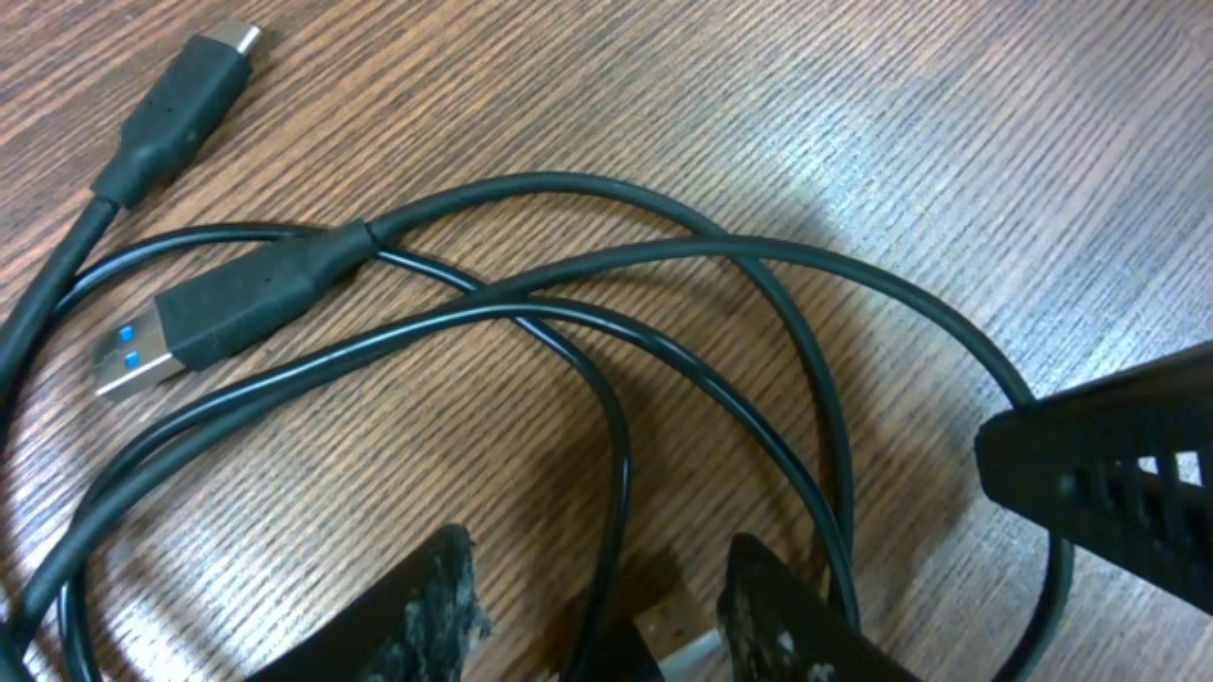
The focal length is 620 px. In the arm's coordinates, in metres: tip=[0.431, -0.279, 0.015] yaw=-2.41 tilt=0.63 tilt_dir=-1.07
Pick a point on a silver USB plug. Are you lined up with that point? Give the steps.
Silver USB plug: pixel (137, 362)
Spot straight below the gripper: (581, 535)
Gap right in the image ≈ -0.076 m
Gap up in the image ≈ 0.031 m
Image right, in the arm's axes = (cos(yaw), sin(yaw)) = (cos(-2.41), sin(-2.41)) = (-0.744, -0.668)
Image up, in the arm's axes = (-sin(yaw), cos(yaw)) = (0.668, -0.744)
Move = gap right × image right + gap up × image up = -0.076 × (-0.744, -0.668) + 0.031 × (0.668, -0.744) = (0.077, 0.028) m
Goal = tip + move = (0.431, -0.279) + (0.077, 0.028) = (0.508, -0.251) m
Distance to move = √(0.077² + 0.028²) = 0.082 m
Lined up (within 0.02 m)? 0.082 ≥ 0.02, so no
